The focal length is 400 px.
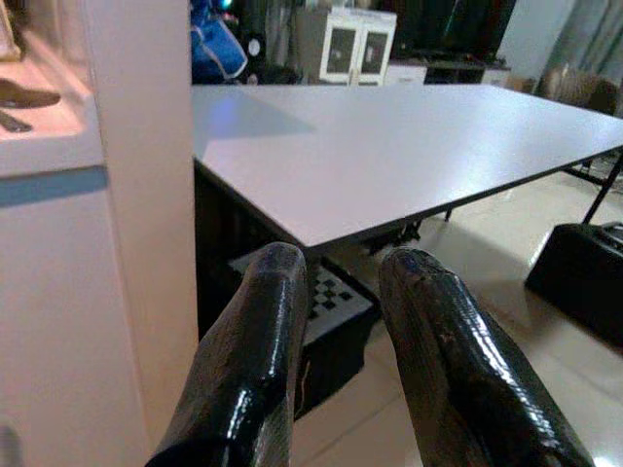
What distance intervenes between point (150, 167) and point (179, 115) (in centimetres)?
6.4

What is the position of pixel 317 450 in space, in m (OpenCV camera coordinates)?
(0.013, 0.505, 0.886)

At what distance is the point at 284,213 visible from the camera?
438 mm

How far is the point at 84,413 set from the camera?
532 millimetres

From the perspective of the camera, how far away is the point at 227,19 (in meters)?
1.06

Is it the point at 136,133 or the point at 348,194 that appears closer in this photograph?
the point at 136,133

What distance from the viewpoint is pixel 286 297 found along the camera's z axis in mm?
75

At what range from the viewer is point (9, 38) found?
57.6 centimetres

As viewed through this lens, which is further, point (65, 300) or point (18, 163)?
point (65, 300)

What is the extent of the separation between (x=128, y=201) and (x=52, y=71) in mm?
208

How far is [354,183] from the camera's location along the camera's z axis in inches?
21.23

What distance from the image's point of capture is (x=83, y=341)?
1.567 feet

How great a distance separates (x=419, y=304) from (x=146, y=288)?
18.91 inches

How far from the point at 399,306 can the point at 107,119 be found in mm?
375

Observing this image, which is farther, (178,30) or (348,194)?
(348,194)

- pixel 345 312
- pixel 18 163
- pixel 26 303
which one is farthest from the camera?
pixel 345 312

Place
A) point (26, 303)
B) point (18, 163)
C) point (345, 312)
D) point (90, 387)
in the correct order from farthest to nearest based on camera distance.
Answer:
point (345, 312) → point (90, 387) → point (26, 303) → point (18, 163)

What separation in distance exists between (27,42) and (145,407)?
1.934 feet

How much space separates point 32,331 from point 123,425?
0.24 metres

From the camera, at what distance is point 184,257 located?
500mm

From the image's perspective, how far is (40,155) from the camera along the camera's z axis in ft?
1.14

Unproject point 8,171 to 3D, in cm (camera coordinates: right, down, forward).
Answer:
(-26.3, -4.9, 33.8)

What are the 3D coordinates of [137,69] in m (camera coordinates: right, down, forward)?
(-0.163, -0.149, 0.366)
